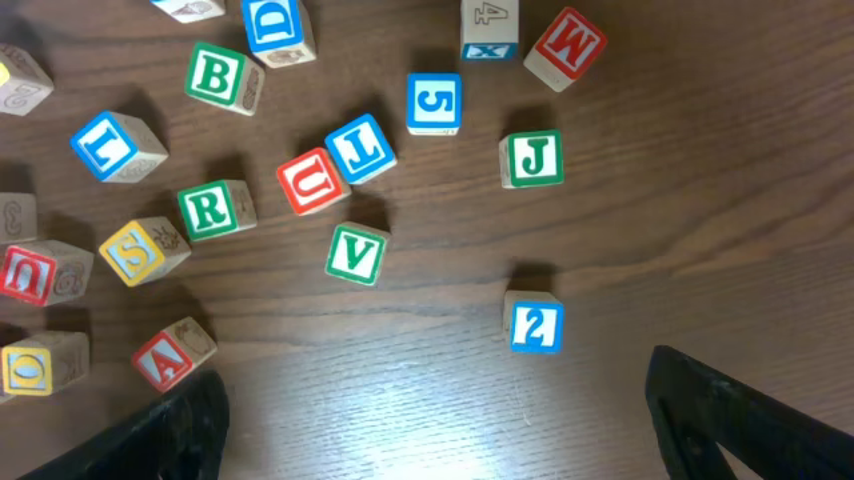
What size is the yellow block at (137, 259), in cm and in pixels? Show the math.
Physical size ≈ 3.1 cm
Edge pixels: (115, 233), (149, 274)
Size in the image = √((149 − 115)² + (274 − 233)²) = 53 px
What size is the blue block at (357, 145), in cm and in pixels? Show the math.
Physical size ≈ 3.1 cm
Edge pixels: (346, 126), (374, 175)
Size in the image = √((374 − 346)² + (175 − 126)²) = 56 px
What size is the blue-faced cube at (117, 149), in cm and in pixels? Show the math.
Physical size ≈ 4.1 cm
Edge pixels: (92, 171), (146, 125)
Size in the image = √((146 − 92)² + (171 − 125)²) = 71 px
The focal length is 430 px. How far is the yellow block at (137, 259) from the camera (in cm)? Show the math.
Depth = focal length × physical size / size in the image = 430 × 3.1 / 53 = 25.2 cm
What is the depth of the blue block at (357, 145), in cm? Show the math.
Depth = focal length × physical size / size in the image = 430 × 3.1 / 56 = 23.8 cm
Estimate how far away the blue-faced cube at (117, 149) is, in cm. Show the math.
Depth = focal length × physical size / size in the image = 430 × 4.1 / 71 = 24.8 cm
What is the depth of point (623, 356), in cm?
28.5
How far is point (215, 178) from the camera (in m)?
0.277
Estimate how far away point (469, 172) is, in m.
0.274
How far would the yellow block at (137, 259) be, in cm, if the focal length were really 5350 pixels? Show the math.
Depth = focal length × physical size / size in the image = 5350 × 3.1 / 53 = 312.9 cm
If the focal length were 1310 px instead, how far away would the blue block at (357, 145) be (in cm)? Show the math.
Depth = focal length × physical size / size in the image = 1310 × 3.1 / 56 = 72.5 cm
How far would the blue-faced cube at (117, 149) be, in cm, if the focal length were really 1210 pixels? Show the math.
Depth = focal length × physical size / size in the image = 1210 × 4.1 / 71 = 69.9 cm
